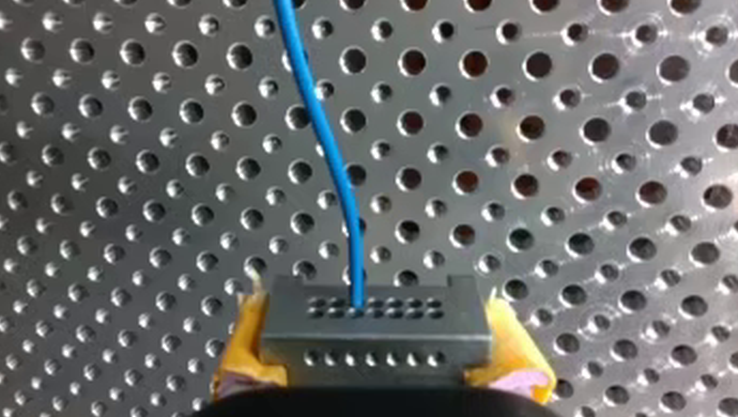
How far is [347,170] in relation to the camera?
0.23 metres

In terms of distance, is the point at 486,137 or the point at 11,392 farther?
the point at 11,392

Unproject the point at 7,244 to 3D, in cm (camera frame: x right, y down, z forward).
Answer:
(-15.3, 1.5, 27.2)

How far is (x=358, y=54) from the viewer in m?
0.22

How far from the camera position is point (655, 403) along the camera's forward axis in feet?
0.79

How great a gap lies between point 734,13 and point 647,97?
0.107ft

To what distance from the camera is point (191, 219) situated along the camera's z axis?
0.25 meters

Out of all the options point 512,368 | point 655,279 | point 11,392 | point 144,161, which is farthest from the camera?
point 11,392

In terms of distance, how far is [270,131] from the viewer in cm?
23.2

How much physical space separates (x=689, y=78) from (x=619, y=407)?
124mm

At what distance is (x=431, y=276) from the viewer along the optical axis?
0.24m

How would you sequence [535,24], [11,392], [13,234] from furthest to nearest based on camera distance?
[11,392] → [13,234] → [535,24]

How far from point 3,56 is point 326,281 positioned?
0.481ft

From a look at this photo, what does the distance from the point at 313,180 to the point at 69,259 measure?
0.11 m

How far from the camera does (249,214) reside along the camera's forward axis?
0.25 meters

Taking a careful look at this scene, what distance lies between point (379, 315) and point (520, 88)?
0.12 meters

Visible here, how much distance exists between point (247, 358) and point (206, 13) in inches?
5.72

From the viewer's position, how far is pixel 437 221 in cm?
23.2

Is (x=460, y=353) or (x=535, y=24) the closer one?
(x=460, y=353)

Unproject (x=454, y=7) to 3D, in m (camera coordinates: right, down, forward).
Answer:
(0.027, -0.063, 0.206)

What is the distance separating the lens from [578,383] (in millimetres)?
244

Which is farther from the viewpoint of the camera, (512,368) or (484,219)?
(484,219)

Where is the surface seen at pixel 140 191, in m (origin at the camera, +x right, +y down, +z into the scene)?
(-0.089, -0.007, 0.251)
